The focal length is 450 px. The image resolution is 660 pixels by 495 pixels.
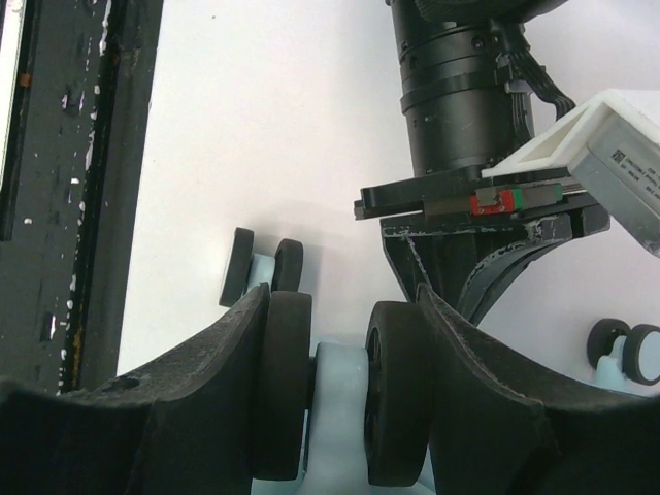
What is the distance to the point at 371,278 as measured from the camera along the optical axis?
0.366m

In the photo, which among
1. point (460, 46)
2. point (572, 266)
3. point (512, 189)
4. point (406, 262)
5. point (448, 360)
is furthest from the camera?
point (572, 266)

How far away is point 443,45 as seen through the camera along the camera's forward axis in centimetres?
18.7

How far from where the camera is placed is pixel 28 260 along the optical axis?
0.299m

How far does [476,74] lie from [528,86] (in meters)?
0.027

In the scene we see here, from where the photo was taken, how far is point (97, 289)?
31.5 centimetres

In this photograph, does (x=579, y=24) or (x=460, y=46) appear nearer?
(x=460, y=46)

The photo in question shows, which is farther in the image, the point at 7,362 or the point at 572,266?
the point at 572,266

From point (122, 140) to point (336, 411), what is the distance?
0.283m

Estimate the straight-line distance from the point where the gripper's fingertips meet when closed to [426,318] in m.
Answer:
0.038

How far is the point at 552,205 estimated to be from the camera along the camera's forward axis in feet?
0.557

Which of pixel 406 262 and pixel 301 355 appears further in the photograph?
pixel 406 262

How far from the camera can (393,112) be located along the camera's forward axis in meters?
0.371

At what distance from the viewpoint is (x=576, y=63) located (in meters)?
0.423

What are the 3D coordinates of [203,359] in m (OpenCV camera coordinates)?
(-0.024, 0.022, 0.088)

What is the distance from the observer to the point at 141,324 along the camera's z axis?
1.049ft

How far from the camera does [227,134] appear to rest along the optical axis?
336 millimetres

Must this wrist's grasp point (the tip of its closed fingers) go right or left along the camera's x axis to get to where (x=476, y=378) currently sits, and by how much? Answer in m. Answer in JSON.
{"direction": "right", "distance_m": 0.020}

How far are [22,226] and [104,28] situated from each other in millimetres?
146

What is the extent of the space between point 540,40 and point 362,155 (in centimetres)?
21.7

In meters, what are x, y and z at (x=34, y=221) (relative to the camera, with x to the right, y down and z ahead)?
(-0.195, -0.017, 0.300)

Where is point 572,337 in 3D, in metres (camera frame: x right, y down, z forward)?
(0.238, 0.089, 0.422)

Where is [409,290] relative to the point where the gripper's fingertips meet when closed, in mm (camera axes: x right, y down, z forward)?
(39, 7, 98)

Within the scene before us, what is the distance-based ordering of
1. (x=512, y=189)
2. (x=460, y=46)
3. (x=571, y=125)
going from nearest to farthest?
(x=571, y=125) < (x=512, y=189) < (x=460, y=46)

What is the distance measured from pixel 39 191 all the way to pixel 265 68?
179 millimetres

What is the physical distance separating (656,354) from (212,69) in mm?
453

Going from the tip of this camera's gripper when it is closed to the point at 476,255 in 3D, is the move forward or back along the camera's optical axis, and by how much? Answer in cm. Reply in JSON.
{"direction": "forward", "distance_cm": 4.7}
